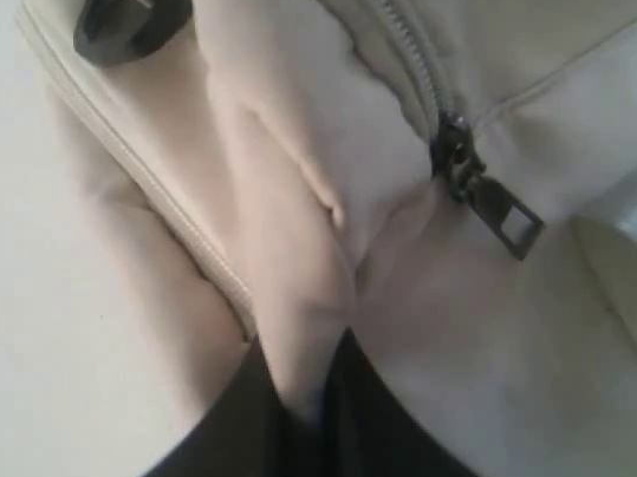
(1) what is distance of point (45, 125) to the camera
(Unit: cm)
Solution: 31.8 cm
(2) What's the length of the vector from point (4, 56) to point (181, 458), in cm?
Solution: 34.7 cm
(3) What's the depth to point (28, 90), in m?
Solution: 0.329 m
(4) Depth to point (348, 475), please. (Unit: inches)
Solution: 2.8 in
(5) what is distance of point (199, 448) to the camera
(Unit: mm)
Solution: 75 mm
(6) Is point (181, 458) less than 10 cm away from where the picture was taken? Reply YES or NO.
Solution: YES
